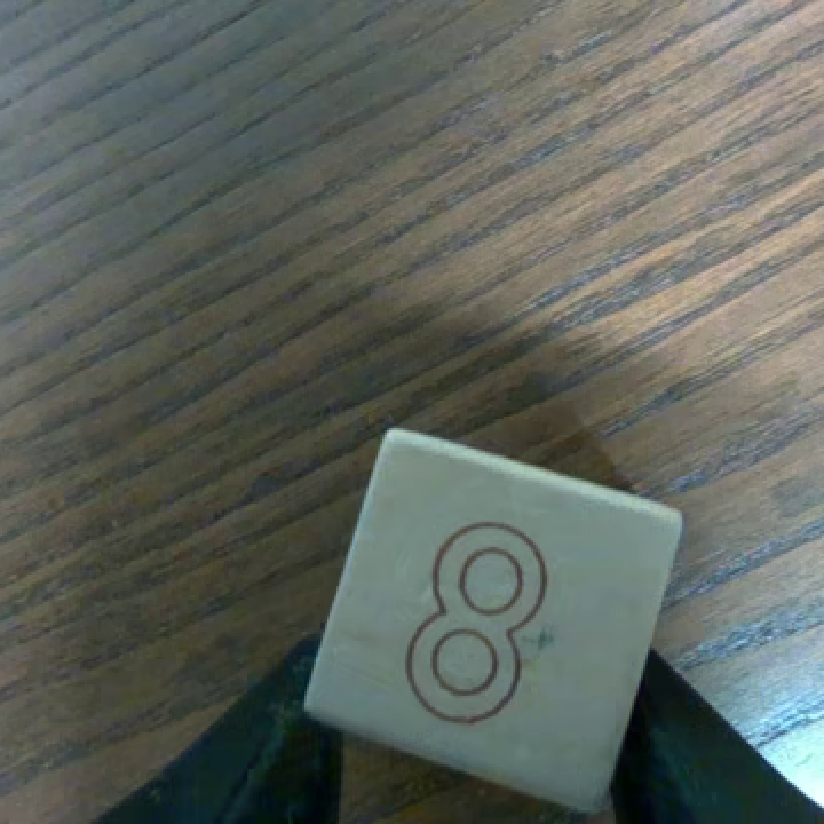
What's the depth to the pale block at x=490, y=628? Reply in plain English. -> Roughly 6.8 cm from the viewpoint.
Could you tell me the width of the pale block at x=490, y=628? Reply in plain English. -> 2.9 cm or so.
